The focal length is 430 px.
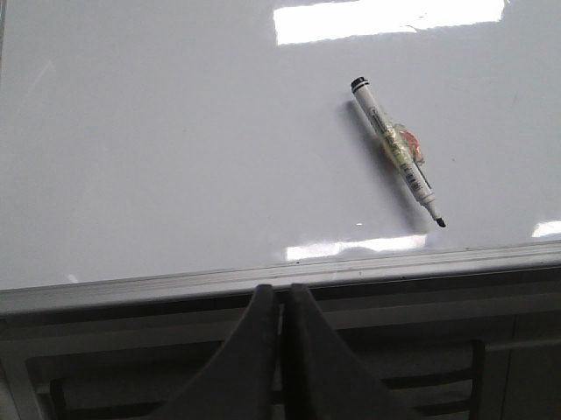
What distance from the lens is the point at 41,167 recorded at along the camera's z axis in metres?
0.346

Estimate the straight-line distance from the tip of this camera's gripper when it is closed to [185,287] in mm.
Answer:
229

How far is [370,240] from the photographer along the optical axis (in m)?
0.346

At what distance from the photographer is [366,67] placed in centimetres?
38.0

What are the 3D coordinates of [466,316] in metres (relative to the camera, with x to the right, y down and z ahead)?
(0.164, 0.109, 0.384)

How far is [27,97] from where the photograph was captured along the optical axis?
1.180 feet

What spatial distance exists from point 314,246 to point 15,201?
0.235m

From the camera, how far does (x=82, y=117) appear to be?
14.11 inches

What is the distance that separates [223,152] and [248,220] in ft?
0.201

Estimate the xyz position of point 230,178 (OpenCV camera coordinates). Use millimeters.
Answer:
(-42, -12, 352)

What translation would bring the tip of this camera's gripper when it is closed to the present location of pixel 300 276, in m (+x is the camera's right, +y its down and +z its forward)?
(0.015, 0.032, 0.217)

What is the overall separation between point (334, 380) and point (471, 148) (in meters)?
0.338

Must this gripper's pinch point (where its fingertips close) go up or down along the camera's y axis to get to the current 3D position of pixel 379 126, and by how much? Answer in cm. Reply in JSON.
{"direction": "up", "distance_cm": 8.6}

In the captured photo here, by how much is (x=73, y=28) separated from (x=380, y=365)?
409mm

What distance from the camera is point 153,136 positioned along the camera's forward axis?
35.8cm

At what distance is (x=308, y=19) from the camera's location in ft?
1.281

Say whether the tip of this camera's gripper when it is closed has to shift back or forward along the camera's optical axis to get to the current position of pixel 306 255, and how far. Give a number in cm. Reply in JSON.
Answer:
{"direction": "forward", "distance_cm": 22.4}

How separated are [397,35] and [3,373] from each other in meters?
0.441

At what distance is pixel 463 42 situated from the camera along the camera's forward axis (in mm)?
388

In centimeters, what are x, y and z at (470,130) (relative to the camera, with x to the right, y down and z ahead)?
(16.1, -5.3, 37.0)

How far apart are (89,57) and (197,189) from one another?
15.0 cm

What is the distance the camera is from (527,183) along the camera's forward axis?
361mm
